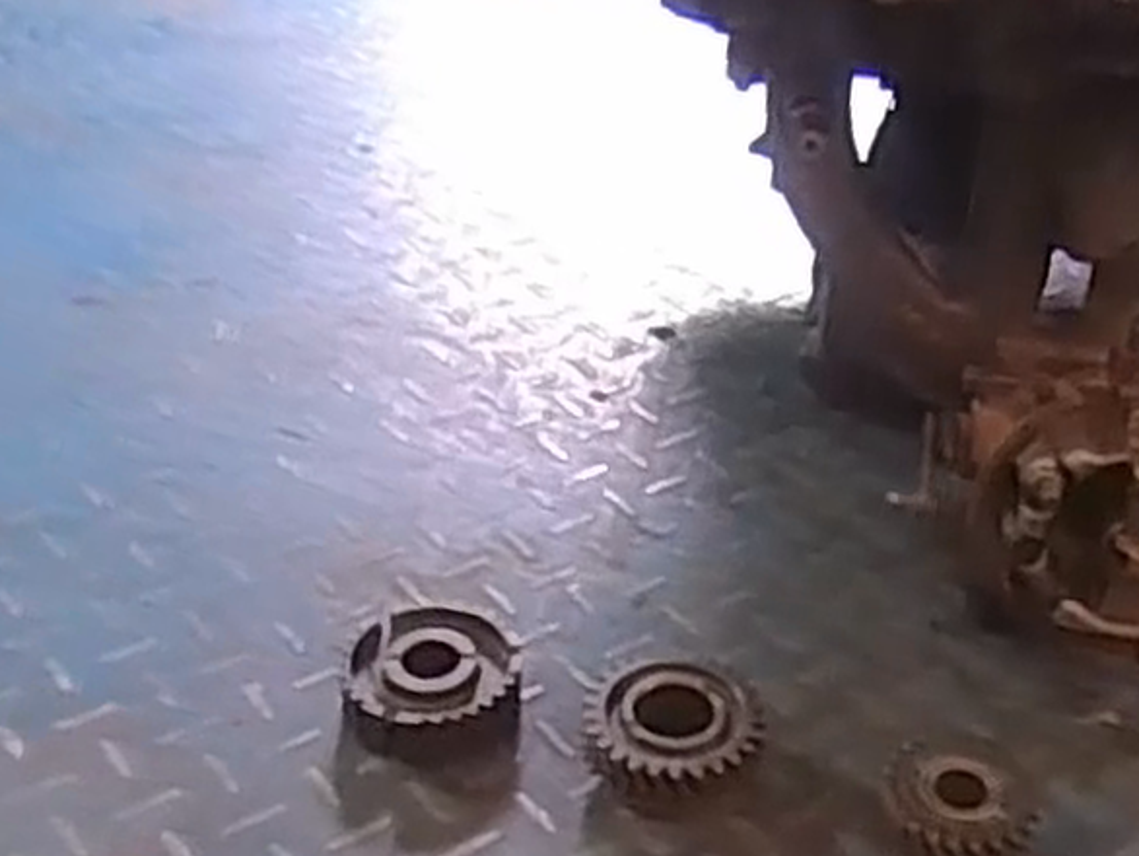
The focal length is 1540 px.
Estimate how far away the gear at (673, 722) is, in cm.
58.9
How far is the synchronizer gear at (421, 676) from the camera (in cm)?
61.4
